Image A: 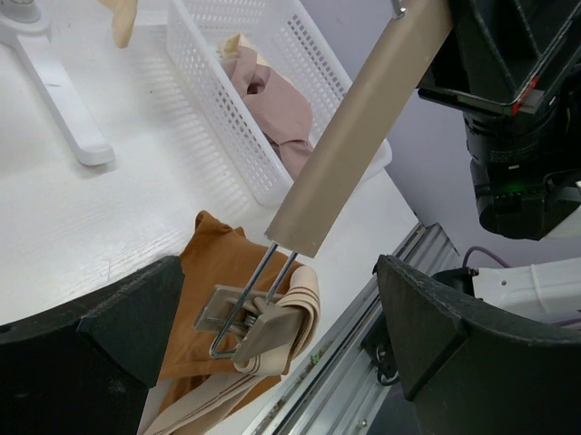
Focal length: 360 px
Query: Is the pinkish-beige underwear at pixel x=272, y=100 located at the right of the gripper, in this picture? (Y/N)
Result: N
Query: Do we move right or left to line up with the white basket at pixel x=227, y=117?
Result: Left
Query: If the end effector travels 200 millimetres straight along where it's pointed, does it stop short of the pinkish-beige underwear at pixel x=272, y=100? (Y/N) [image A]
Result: Y
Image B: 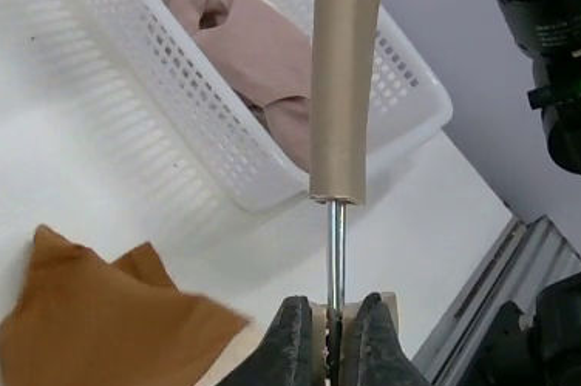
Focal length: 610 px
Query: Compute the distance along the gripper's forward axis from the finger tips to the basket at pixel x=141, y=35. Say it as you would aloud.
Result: Three hundred twenty-three millimetres
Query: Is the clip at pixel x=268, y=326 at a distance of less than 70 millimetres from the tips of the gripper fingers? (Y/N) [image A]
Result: Y
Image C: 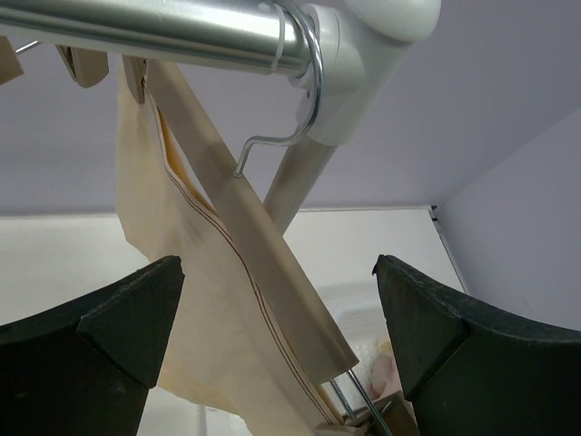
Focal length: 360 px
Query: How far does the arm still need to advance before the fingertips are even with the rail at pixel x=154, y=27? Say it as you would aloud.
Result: Ten millimetres
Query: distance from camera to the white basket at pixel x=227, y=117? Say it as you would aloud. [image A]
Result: Four hundred forty-four millimetres
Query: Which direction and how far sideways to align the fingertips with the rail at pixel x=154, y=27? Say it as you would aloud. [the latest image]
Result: Twenty-eight millimetres to the left
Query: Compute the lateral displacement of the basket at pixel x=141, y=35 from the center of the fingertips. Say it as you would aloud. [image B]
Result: One hundred fifty-seven millimetres to the left
